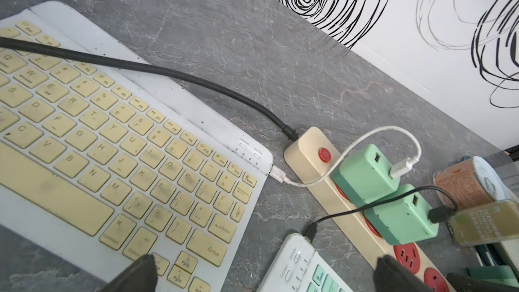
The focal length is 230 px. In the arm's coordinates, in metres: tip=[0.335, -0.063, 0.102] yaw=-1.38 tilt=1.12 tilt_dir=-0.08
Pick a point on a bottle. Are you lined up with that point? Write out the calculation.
Bottle: at (494, 221)
Spot straight below the gripper: (203, 276)
Error right in the picture ≈ 0.357 m
Error up in the picture ≈ 0.061 m
Picture right, in the arm's axes = (cos(yaw), sin(yaw)) = (cos(-1.38), sin(-1.38)) = (0.190, -0.982)
Picture up, in the arm's axes = (-sin(yaw), cos(yaw)) = (0.982, 0.190)
Move = error right × picture right + error up × picture up = 0.357 × (0.190, -0.982) + 0.061 × (0.982, 0.190) = (0.128, -0.339) m
Target = tip + move = (0.335, -0.063) + (0.128, -0.339) = (0.463, -0.402) m
Length of the move = √(0.128² + (-0.339)²) = 0.362 m
Lined up (within 0.02 m)? 0.362 ≥ 0.02, so no
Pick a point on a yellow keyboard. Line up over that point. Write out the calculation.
Yellow keyboard: at (84, 139)
Spot straight below the gripper: (203, 276)
Error right in the picture ≈ -0.101 m
Error up in the picture ≈ 0.079 m
Picture right, in the arm's axes = (cos(yaw), sin(yaw)) = (cos(-1.38), sin(-1.38)) = (0.190, -0.982)
Picture up, in the arm's axes = (-sin(yaw), cos(yaw)) = (0.982, 0.190)
Move = error right × picture right + error up × picture up = -0.101 × (0.190, -0.982) + 0.079 × (0.982, 0.190) = (0.058, 0.114) m
Target = tip + move = (0.335, -0.063) + (0.058, 0.114) = (0.393, 0.051) m
Length of the move = √(0.058² + 0.114²) = 0.128 m
Already lined up (within 0.02 m)? 0.128 ≥ 0.02, so no
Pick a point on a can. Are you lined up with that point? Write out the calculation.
Can: at (462, 180)
Spot straight below the gripper: (203, 276)
Error right in the picture ≈ 0.367 m
Error up in the picture ≈ 0.122 m
Picture right, in the arm's axes = (cos(yaw), sin(yaw)) = (cos(-1.38), sin(-1.38)) = (0.190, -0.982)
Picture up, in the arm's axes = (-sin(yaw), cos(yaw)) = (0.982, 0.190)
Move = error right × picture right + error up × picture up = 0.367 × (0.190, -0.982) + 0.122 × (0.982, 0.190) = (0.190, -0.337) m
Target = tip + move = (0.335, -0.063) + (0.190, -0.337) = (0.525, -0.400) m
Length of the move = √(0.190² + (-0.337)²) = 0.387 m
Lined up (within 0.02 m)? 0.387 ≥ 0.02, so no
